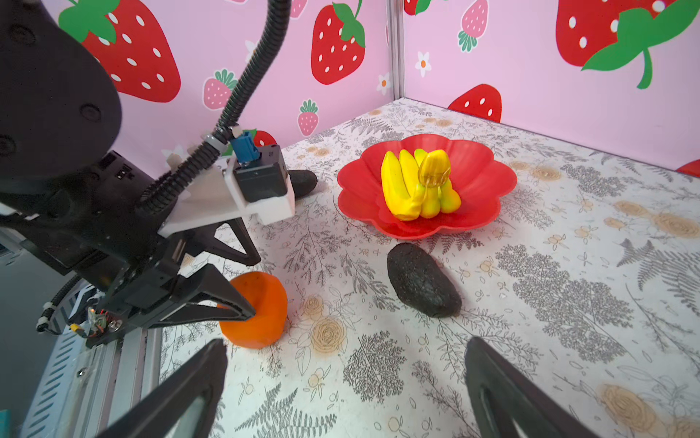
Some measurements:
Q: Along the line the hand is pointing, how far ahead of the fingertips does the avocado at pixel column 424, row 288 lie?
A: About 12.5 cm.
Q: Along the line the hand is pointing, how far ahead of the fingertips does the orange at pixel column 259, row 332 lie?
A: About 9.5 cm.
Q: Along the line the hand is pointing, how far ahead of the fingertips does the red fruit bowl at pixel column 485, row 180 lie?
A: About 28.6 cm.
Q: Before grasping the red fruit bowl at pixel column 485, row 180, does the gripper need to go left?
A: No.
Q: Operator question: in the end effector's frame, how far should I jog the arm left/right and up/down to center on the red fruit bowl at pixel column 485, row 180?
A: Right: 21.3 cm; down: 3.7 cm.
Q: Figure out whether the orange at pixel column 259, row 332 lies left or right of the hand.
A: Left.
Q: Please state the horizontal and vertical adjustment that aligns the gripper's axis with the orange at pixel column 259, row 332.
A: Left: 7.9 cm; down: 10.7 cm.
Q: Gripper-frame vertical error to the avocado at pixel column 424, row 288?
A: Down: 8.6 cm.
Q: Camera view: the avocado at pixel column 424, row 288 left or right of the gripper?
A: Right.
